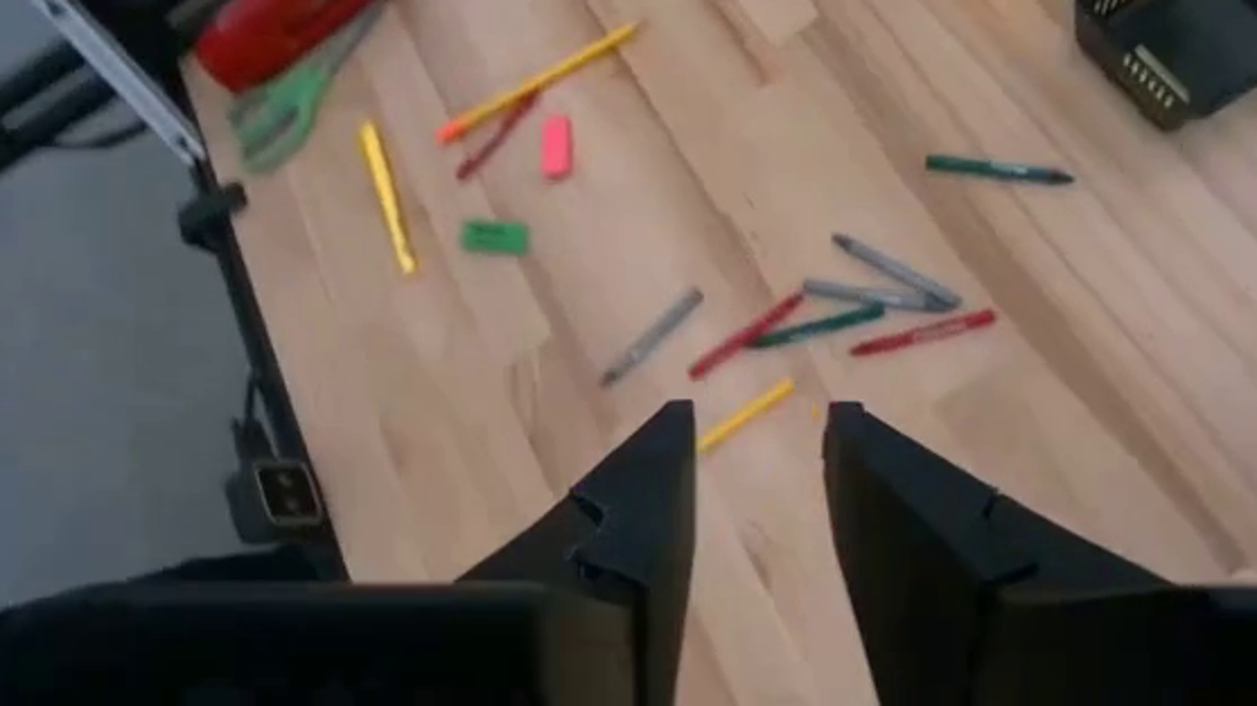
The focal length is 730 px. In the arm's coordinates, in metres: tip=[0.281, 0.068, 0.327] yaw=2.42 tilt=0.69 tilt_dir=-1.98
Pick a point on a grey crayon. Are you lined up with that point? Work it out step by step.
Grey crayon: pixel (687, 303)
Going straight down, the gripper lands at: (857, 499)
Offset right in the image ~ -0.102 m
Offset up in the image ~ 0.125 m
Image right, in the arm's axes = (cos(yaw), sin(yaw)) = (cos(2.42), sin(2.42)) = (-0.751, 0.661)
Image up, in the arm's axes = (-sin(yaw), cos(yaw)) = (-0.661, -0.751)
Move = offset right * image right + offset up * image up = -0.102 * (-0.751, 0.661) + 0.125 * (-0.661, -0.751) = (-0.006, -0.161) m
New position = tip + move = (0.281, 0.068) + (-0.006, -0.161) = (0.275, -0.093) m
Distance to move = sqrt((-0.006)**2 + (-0.161)**2) = 0.161 m
Lined up (within 0.02 m)? 0.161 >= 0.02, so no
